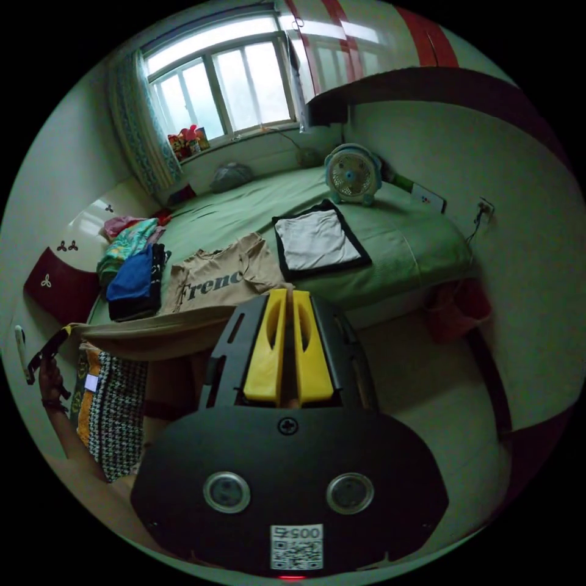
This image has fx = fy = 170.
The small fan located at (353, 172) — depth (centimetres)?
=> The small fan located at (353, 172) sits about 69.0 cm away.
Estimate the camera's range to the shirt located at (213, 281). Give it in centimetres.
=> 62.5 cm from the camera.
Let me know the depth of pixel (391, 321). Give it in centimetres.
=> 93.8 cm or so.
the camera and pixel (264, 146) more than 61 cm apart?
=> Yes
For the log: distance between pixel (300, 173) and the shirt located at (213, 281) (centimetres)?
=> 134.2 cm or so.
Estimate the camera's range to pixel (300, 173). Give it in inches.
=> 52.7 in or so.
